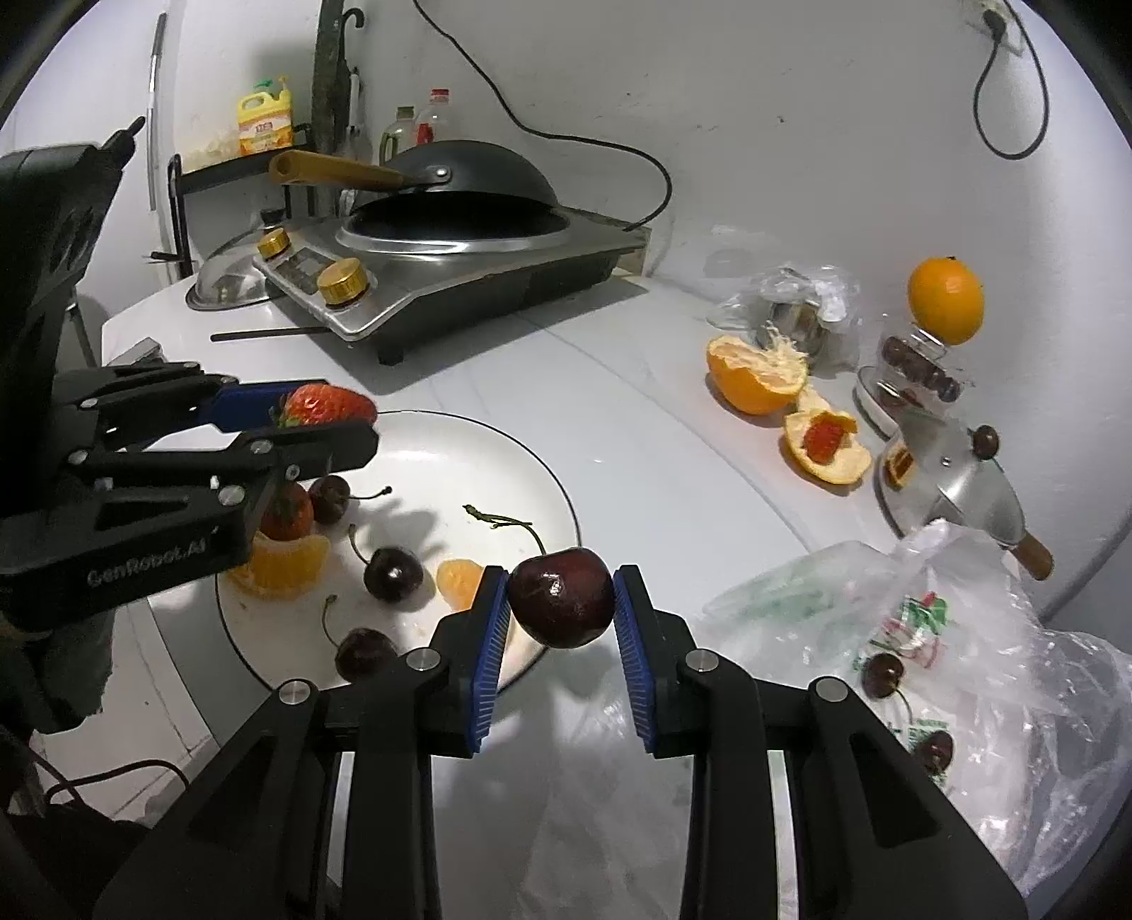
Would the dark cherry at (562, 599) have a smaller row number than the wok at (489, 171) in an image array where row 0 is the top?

no

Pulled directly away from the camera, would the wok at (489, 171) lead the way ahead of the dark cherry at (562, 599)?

yes

